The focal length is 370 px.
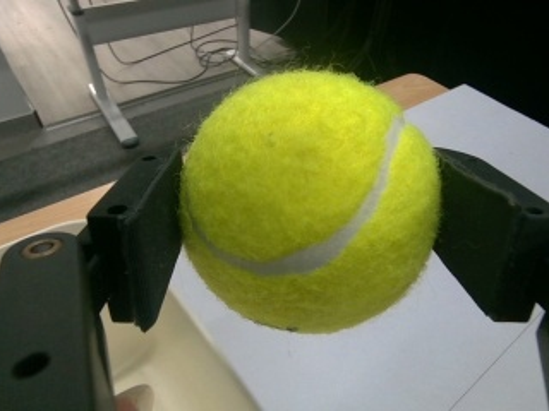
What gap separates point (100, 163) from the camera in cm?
141.7

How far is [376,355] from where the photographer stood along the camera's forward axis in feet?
0.971

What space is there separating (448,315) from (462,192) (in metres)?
0.281

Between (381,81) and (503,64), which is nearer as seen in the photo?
(503,64)

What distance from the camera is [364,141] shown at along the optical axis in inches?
3.09

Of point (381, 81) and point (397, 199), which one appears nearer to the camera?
point (397, 199)

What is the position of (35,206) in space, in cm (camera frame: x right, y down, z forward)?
(-80.4, 0.3, 125.0)

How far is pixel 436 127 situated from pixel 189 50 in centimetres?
194.2

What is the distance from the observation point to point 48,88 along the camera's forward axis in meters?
1.766

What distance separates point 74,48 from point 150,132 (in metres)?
0.956

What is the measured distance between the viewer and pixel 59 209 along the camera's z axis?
1.329 feet

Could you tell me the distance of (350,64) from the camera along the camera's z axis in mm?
1634

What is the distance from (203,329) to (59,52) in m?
2.361

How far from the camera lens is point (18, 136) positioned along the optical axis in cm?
149.4

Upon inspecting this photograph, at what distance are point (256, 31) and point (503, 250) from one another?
7.899 feet

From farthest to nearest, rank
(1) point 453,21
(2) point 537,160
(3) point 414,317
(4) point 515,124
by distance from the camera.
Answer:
(1) point 453,21
(4) point 515,124
(2) point 537,160
(3) point 414,317

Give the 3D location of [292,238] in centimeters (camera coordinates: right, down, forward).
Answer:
(0.4, 0.7, 7.8)

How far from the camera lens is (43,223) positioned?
38.9 centimetres

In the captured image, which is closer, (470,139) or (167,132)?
(470,139)

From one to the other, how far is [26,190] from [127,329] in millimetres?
1278

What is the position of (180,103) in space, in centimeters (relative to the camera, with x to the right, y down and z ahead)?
(-44.0, -48.2, 175.4)

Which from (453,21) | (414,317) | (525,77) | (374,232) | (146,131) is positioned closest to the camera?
(374,232)

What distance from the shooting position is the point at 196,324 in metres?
0.164
